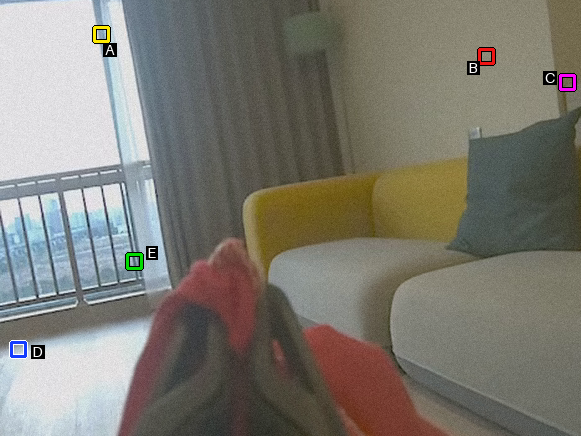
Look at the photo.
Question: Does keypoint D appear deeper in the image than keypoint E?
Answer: No.

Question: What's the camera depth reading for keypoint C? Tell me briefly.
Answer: The depth is 2.31 m.

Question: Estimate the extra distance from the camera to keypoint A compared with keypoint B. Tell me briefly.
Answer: 0.93 m more distance.

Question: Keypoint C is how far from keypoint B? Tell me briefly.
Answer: Around 0.43 m, point to point.

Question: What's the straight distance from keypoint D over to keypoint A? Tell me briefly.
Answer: Straight line: 1.86 m.

